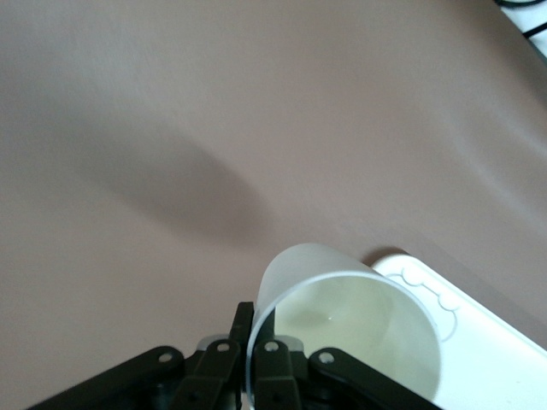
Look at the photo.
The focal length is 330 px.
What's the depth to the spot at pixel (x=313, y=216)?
306 mm

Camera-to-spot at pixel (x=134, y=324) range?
302 mm

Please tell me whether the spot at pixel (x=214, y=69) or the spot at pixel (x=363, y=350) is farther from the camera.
the spot at pixel (x=214, y=69)

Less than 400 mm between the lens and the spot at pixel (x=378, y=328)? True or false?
true

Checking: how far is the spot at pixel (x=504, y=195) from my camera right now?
324 mm

